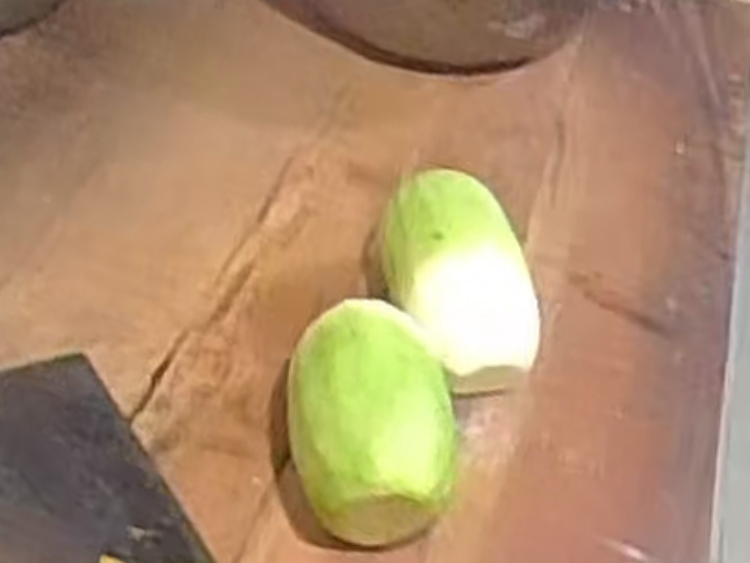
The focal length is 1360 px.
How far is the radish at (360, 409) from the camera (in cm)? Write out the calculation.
Opposite edges: (371, 300), (371, 551)
Physical size: about 13.4 cm
Apparent size = 551 - 300 = 251 px
Depth = focal length * physical size / apparent size = 1360 * 13.4 / 251 = 72.6 cm
